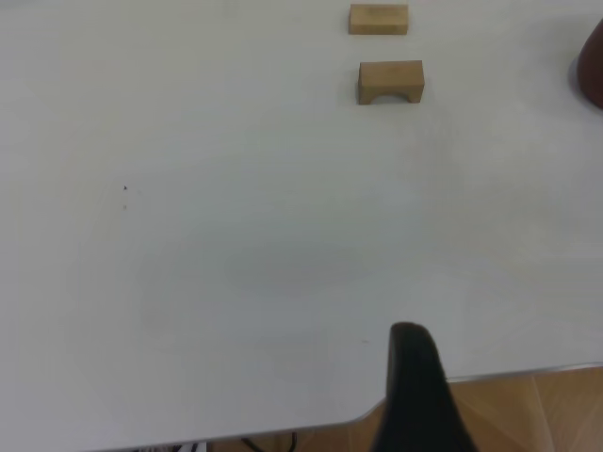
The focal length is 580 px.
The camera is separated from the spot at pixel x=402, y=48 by 24.3 inches.
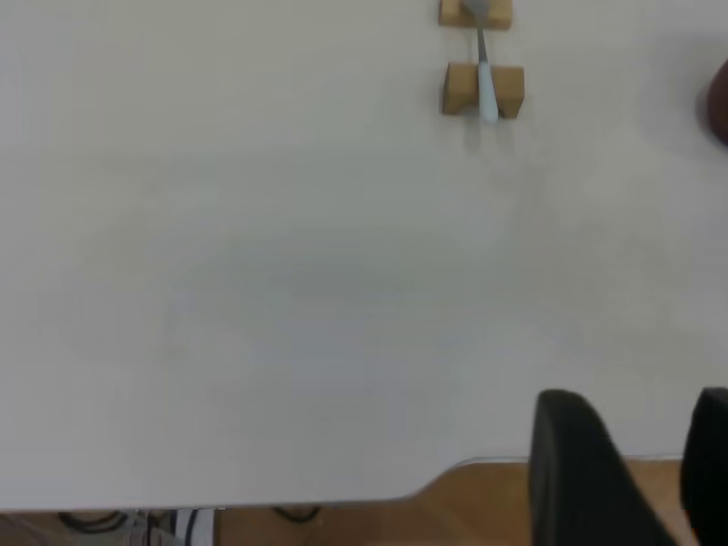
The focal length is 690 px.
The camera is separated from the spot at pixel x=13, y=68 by 22.9 inches.
